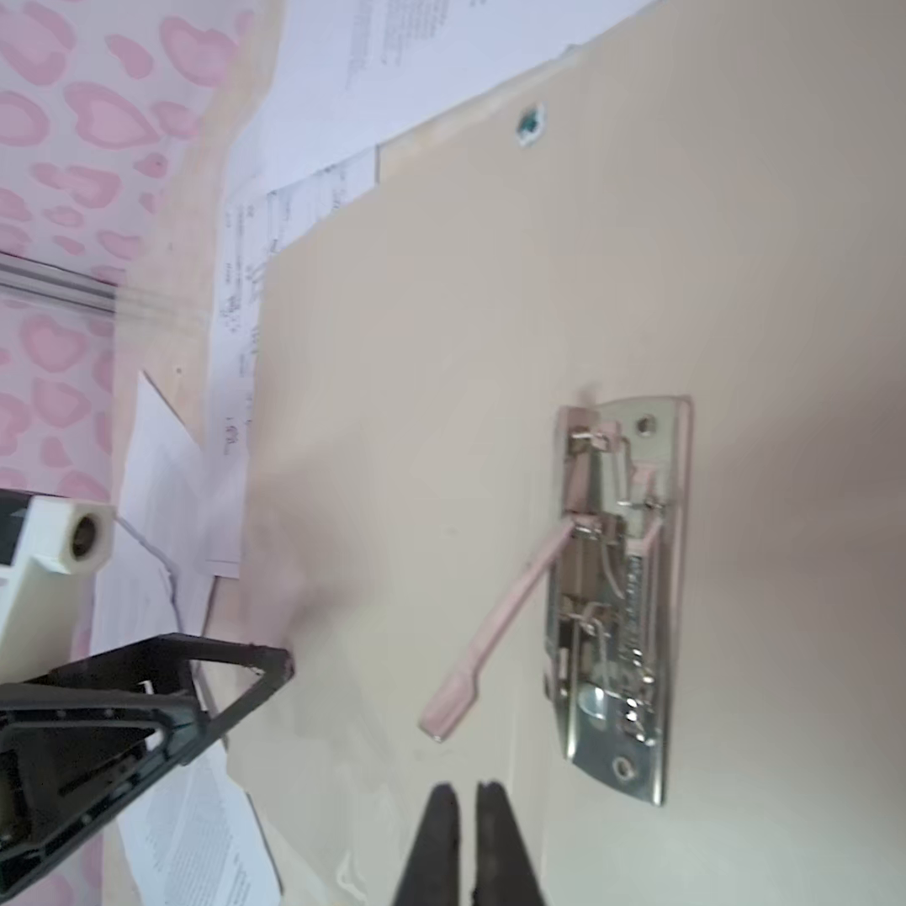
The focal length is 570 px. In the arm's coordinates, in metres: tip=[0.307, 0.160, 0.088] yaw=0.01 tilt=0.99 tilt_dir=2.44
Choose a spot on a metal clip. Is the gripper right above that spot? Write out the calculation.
Metal clip: pixel (627, 440)
Spot straight below the gripper: (682, 728)
Gap right in the image ≈ -0.012 m
Gap up in the image ≈ 0.071 m
Image right, in the arm's axes = (cos(yaw), sin(yaw)) = (cos(0.01), sin(0.01)) = (1.000, 0.010)
Image up, in the arm's axes = (-sin(yaw), cos(yaw)) = (-0.010, 1.000)
Move = gap right × image right + gap up × image up = -0.012 × (1.000, 0.010) + 0.071 × (-0.010, 1.000) = (-0.013, 0.071) m
Target = tip + move = (0.307, 0.160) + (-0.013, 0.071) = (0.294, 0.231) m
Distance to move = √((-0.013)² + 0.071²) = 0.072 m
Lined up (within 0.02 m)? 0.072 ≥ 0.02, so no
